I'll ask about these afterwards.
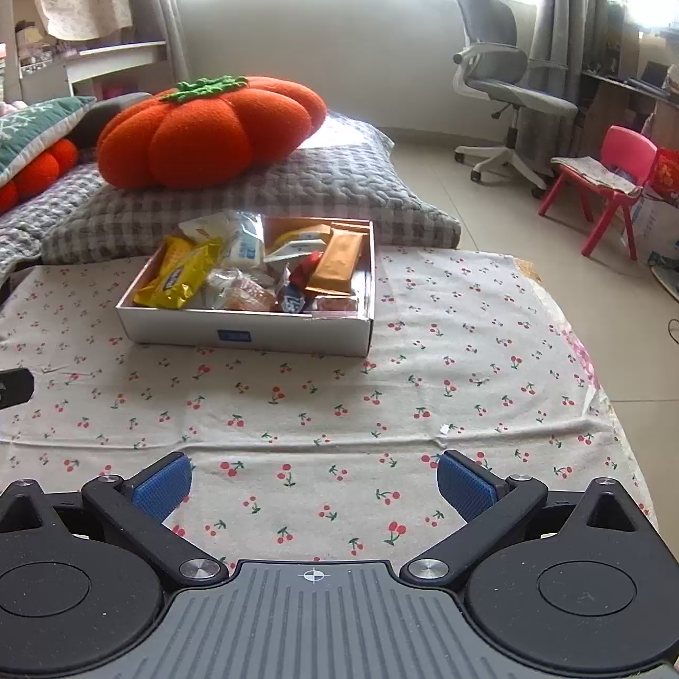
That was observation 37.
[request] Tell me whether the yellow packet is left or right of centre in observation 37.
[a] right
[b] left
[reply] b
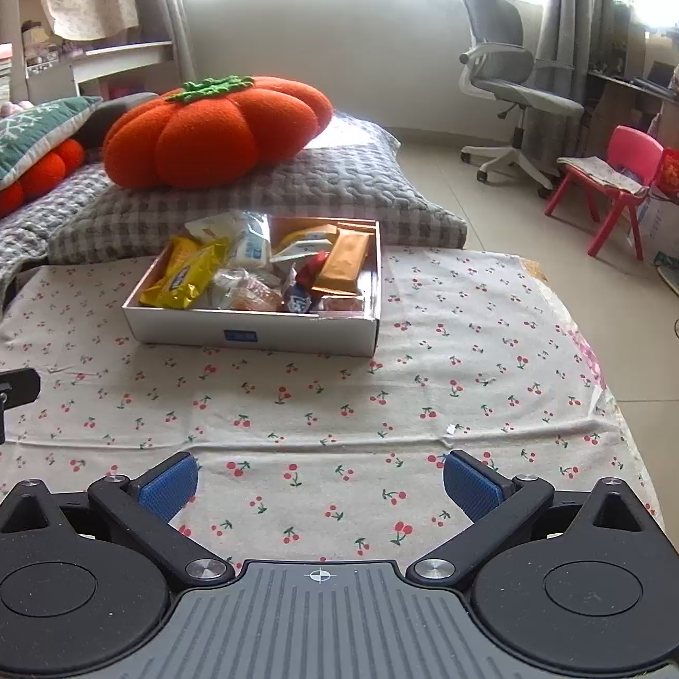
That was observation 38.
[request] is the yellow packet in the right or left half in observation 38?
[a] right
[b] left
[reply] b
